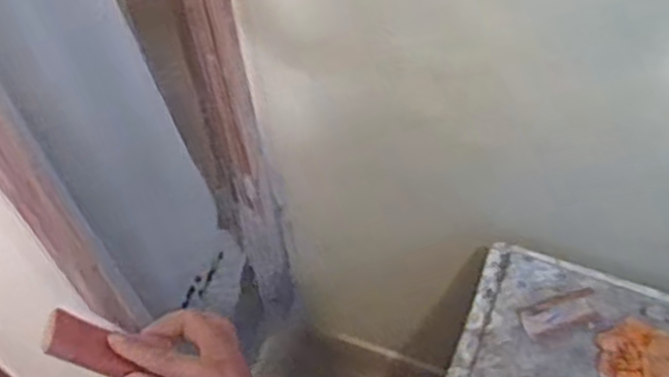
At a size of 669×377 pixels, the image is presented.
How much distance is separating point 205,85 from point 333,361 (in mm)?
898

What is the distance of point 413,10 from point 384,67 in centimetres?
10.9

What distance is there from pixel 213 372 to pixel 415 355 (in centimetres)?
122.5

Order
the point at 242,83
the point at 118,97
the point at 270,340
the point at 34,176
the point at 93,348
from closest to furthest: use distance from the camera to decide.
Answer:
the point at 93,348, the point at 34,176, the point at 118,97, the point at 242,83, the point at 270,340

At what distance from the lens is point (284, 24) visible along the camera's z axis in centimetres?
100.8

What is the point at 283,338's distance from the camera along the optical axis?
1603mm

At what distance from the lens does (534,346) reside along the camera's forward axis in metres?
1.002

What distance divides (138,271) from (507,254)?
21.84 inches

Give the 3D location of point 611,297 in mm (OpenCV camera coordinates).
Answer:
(374, 148, 1046)

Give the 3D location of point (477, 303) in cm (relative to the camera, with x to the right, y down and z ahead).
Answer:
(19.5, 15.7, 104.2)

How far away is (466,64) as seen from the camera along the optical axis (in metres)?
1.012

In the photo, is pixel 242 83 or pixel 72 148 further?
pixel 242 83

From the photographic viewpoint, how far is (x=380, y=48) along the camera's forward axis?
1046 millimetres

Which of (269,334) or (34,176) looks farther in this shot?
(269,334)

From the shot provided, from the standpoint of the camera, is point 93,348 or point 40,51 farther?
point 40,51

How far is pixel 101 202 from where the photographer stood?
1028 millimetres

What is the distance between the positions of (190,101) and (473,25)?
1.292ft

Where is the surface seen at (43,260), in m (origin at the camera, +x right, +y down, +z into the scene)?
(-0.275, 0.068, 0.700)

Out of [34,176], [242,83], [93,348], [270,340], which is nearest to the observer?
[93,348]

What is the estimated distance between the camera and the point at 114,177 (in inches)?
40.02

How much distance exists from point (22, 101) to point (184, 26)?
0.217 m

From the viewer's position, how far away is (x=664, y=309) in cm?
103.7

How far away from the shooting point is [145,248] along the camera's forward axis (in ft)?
3.744
